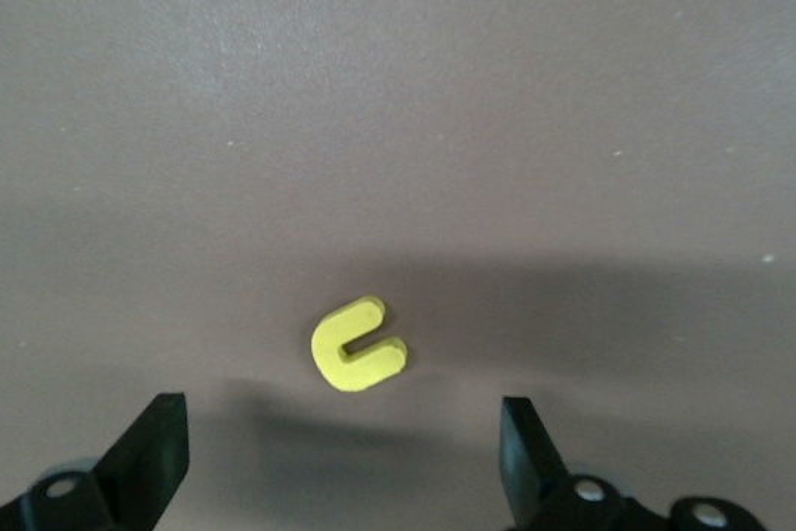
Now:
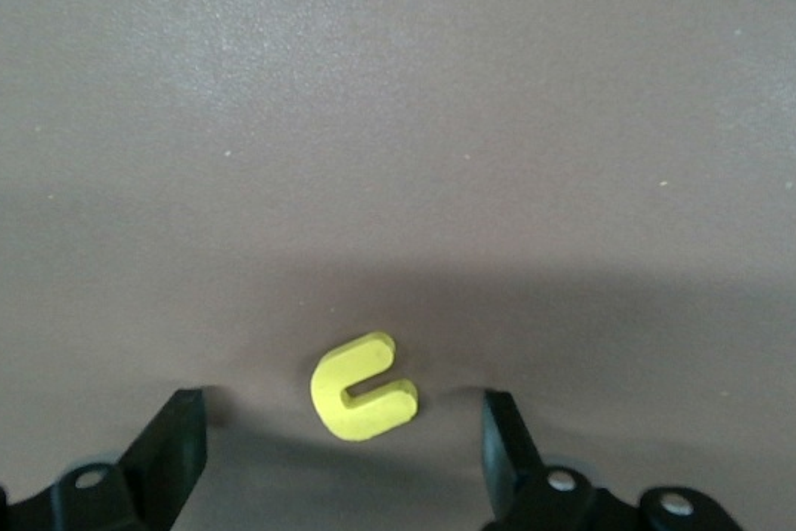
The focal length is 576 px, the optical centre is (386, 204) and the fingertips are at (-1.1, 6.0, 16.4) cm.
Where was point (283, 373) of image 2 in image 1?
[287, 335]
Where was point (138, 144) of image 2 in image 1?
[151, 139]
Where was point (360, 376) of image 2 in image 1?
[355, 334]
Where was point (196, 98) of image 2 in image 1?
[200, 96]
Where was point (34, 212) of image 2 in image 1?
[63, 203]
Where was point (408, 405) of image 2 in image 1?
[397, 358]
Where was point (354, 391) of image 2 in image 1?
[350, 349]
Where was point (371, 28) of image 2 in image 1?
[351, 27]
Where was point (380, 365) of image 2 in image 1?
[371, 324]
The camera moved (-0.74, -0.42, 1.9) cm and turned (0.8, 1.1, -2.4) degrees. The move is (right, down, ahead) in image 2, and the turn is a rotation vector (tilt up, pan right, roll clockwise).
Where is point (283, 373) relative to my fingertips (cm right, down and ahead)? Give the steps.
Same point in image 1: (287, 335)
Lens distortion: small
With the camera's turn undone = (287, 335) rotated by (-0.8, -1.1, 2.4) degrees = (270, 339)
Disparity in y = 339 - 373 = -34 px
Pixels from centre = 339 - 204 = 135 px
Depth = (focal length * move down - pixels from centre * move ahead) / disparity = (576 * (-0.42) - 135 * 1.9) / (-34) = (-241.92 - 256.5) / (-34) = -498.42 / (-34) = 14.7 cm
Right of the camera = (x - centre x) * depth / focal length = (283 - 386) * 14.7 / 576 = -2.6 cm
Down from the camera = (y - centre y) * depth / focal length = (373 - 204) * 14.7 / 576 = 4.3 cm
From the fingertips = (right, down, depth) - fingertips = (-2.6, 4.3, 14.7) - (-1.1, 6.0, 16.4) = (-1.5, -1.7, -1.7) cm
Would the fingertips close on that exact spot? no
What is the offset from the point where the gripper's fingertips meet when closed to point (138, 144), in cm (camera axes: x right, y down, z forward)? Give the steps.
Same point in image 1: (151, 139)
Lens distortion: small
With the camera's turn undone = (151, 139) rotated by (-0.8, -1.1, 2.4) degrees = (141, 137)
Disparity in y = 137 - 144 = -7 px, too small to triangulate
Depth ≈ 15.2 cm
Right of the camera = (x - centre x) * depth / focal length = (138 - 386) * 15.2 / 576 = -6.5 cm
Down from the camera = (y - centre y) * depth / focal length = (144 - 204) * 15.2 / 576 = -1.6 cm
From the fingertips = (right, down, depth) - fingertips = (-6.5, -1.6, 15.2) - (-1.1, 6.0, 16.4) = (-5.4, -7.6, -1.2) cm
Would the fingertips close on that exact spot? no
